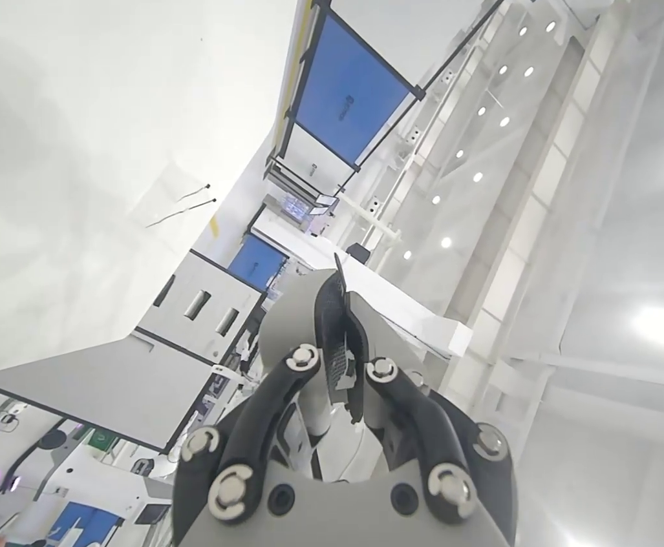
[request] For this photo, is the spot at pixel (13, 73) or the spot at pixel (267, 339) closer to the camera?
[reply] The spot at pixel (267, 339)
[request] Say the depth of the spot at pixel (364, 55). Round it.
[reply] 2.3 metres
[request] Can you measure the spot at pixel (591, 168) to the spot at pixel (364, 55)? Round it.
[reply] 3.3 metres
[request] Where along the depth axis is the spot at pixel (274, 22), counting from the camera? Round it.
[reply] 0.4 metres
